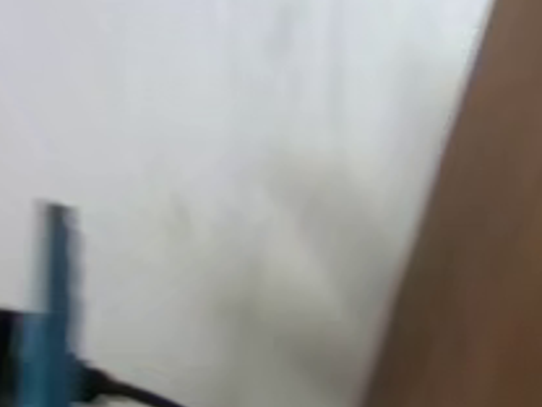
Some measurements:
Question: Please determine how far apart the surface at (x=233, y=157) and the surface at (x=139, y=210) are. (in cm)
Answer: About 7.5 cm.

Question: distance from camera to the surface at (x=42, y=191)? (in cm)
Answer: About 56.3 cm.

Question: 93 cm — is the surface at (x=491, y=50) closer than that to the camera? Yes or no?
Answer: Yes.

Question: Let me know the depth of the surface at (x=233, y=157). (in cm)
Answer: About 56.2 cm.

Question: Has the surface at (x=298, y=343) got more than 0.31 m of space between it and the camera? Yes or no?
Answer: Yes.

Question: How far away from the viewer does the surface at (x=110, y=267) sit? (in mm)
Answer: About 626 mm.

